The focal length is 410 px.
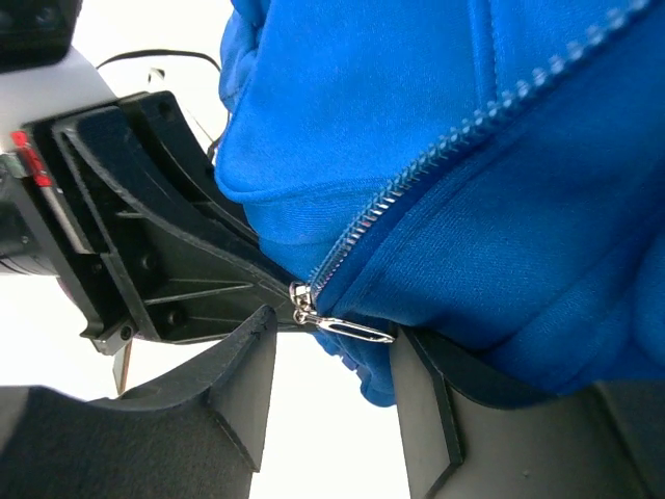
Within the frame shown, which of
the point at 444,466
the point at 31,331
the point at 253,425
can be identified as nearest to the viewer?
the point at 444,466

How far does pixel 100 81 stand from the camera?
171mm

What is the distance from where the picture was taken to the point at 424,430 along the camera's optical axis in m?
0.092

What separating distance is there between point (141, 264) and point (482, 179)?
14.1cm

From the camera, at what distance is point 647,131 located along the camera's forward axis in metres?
0.074

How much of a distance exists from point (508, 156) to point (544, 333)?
47 millimetres

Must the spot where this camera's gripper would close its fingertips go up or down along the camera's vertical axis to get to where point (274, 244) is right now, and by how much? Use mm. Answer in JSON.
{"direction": "up", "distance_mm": 26}

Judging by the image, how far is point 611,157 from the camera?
0.254ft

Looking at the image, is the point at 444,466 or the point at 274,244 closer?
the point at 444,466

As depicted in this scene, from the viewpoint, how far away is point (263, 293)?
0.546 feet

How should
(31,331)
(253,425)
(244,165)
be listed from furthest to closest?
(31,331) > (244,165) > (253,425)

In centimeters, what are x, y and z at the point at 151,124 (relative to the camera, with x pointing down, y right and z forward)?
(-5.2, -7.6, 16.6)

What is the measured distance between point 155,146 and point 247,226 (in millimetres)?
50

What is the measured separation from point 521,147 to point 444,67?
0.049 m

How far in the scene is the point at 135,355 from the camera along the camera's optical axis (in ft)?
2.247

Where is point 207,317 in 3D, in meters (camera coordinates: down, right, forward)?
(0.029, -0.058, 0.182)

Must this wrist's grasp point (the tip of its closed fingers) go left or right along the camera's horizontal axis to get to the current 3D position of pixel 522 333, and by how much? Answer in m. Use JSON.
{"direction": "right", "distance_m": 0.049}

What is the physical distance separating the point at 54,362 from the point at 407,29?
941mm

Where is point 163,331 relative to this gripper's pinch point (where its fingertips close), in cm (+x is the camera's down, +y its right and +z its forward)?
(1.2, -7.5, 3.1)

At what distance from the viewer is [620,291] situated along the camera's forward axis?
0.303 ft

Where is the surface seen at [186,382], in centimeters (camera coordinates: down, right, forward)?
(2.6, -3.0, 8.0)

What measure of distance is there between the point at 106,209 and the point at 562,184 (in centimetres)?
15.2

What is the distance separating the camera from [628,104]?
0.234 ft

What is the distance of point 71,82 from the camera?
0.161 metres

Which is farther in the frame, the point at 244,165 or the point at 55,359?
the point at 55,359

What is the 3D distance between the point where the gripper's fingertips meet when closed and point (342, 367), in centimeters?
10.3

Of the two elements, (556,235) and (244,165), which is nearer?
(556,235)
